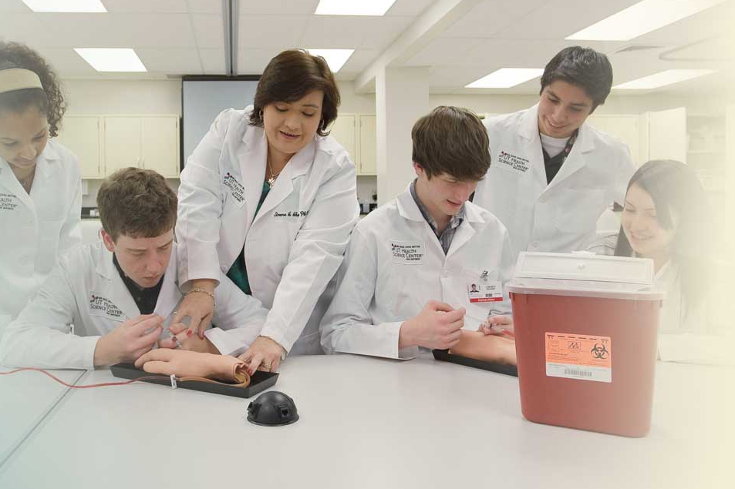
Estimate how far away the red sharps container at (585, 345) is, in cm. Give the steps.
Edge pixels: (584, 252), (584, 430)
Physical size ≈ 26.2 cm
Size in pixels = 430 - 252 = 178 px
Focal length ≈ 590 px
Distance from the camera = focal length · physical size / size in pixels = 590 · 26.2 / 178 = 86.8 cm
